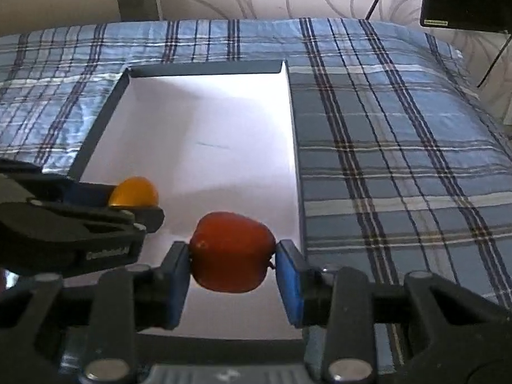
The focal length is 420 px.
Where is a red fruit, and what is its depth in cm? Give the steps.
Pixel: (231, 252)
Opposite edges: (221, 292), (239, 214)
Size in the image = √((239 − 221)² + (292 − 214)²) = 80 px
Real size ≈ 2.8 cm
Distance = focal length × real size ÷ size in the image = 420 × 2.8 ÷ 80 = 14.7 cm
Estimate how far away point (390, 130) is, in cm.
38.8
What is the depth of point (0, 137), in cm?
43.2
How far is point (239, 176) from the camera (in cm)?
35.0
